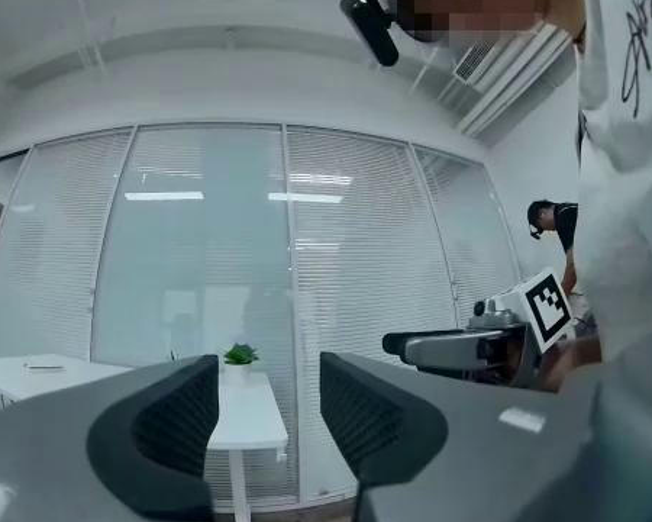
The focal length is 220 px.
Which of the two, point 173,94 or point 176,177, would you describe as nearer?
point 176,177

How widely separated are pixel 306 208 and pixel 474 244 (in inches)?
55.01

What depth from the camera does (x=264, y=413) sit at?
1.745 ft

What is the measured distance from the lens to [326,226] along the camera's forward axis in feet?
4.177

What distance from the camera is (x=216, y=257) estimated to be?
1029 mm

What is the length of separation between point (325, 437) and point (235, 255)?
1054mm

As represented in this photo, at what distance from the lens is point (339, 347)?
1.118 m

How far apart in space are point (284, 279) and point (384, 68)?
2.677 metres

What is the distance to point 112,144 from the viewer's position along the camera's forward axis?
0.933 m

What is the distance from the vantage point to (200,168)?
1.112m

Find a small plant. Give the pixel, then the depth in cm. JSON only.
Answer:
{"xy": [239, 353], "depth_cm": 74.3}

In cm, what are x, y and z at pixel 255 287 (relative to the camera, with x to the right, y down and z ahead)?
(-35.0, 13.9, 106.0)

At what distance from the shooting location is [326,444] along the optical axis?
0.965m

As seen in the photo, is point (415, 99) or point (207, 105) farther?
point (415, 99)

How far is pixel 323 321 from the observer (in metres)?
1.126

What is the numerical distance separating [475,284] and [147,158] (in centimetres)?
246.6

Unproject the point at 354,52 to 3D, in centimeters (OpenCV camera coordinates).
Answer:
(42.9, -223.5, 185.3)

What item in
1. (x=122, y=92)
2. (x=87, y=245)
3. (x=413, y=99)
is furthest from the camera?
(x=413, y=99)
